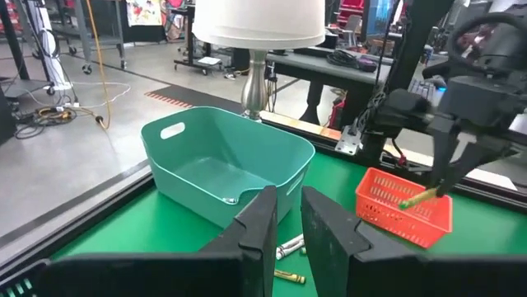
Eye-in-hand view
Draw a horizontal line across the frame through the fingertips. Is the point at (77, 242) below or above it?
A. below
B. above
A

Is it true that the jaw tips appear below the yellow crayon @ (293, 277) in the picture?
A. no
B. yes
A

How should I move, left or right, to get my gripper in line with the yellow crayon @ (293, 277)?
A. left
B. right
B

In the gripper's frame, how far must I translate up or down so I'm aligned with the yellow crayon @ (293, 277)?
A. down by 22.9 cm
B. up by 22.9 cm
A

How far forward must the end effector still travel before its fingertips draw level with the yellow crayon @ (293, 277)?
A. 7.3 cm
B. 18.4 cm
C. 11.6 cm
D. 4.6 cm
B

